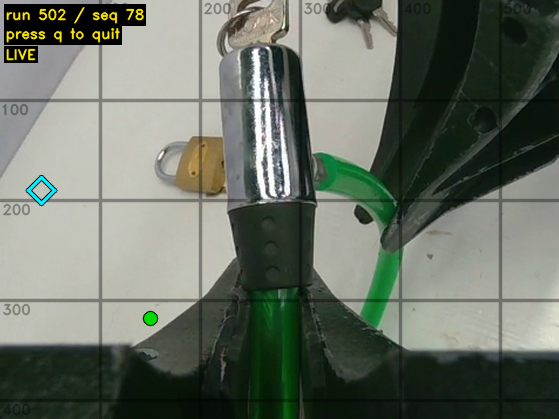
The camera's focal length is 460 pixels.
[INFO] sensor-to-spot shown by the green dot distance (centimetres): 36.0
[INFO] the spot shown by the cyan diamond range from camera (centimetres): 47.7
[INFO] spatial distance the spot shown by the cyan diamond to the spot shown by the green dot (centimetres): 21.6
